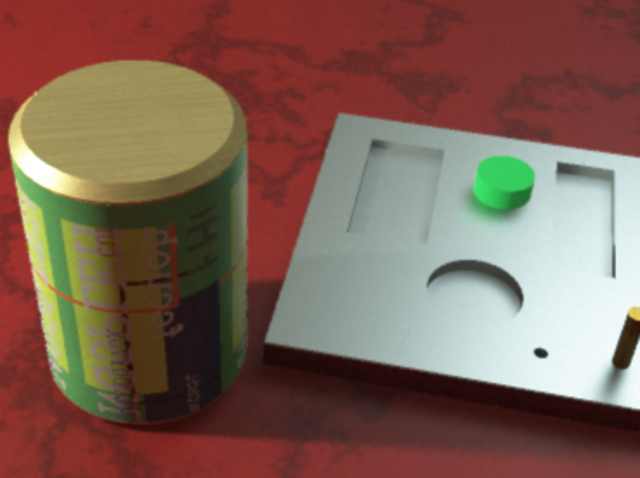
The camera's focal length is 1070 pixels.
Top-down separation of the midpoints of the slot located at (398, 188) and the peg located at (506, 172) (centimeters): 5 centimeters
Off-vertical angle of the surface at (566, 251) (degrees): 90 deg
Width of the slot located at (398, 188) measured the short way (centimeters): 3 centimeters
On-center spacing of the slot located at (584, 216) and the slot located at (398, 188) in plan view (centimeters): 8 centimeters
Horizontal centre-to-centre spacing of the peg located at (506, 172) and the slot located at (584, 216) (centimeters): 4 centimeters
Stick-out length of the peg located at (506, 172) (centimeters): 1 centimeter
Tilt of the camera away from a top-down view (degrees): 48 deg
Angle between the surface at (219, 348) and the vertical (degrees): 0 deg
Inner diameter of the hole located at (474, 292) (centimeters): 4 centimeters
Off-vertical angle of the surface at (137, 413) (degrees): 0 deg
